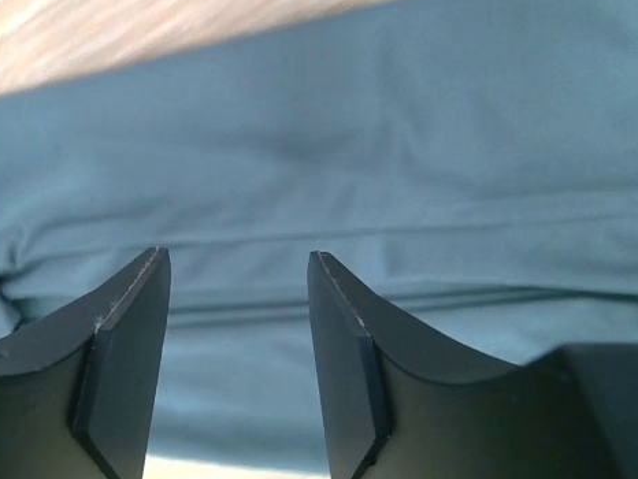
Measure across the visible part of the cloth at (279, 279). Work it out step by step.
Real size ≈ 22.8 cm
Edge pixels: (222, 44), (324, 464)
Size in pixels = √((324 − 222)² + (464 − 44)²) = 432 px
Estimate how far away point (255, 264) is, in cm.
27.7
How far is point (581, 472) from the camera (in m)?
0.035
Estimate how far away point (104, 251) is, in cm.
30.8
